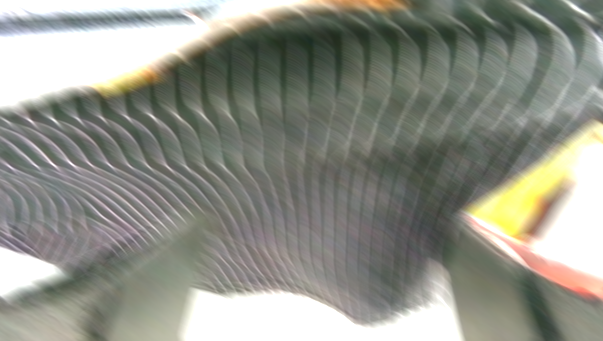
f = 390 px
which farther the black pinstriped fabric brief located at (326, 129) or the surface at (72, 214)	The surface at (72, 214)
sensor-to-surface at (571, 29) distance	86 mm
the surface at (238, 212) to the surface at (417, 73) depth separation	58 mm
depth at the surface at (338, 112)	106 mm
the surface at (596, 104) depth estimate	92 mm
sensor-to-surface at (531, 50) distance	89 mm
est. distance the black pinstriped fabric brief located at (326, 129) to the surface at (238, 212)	59 mm
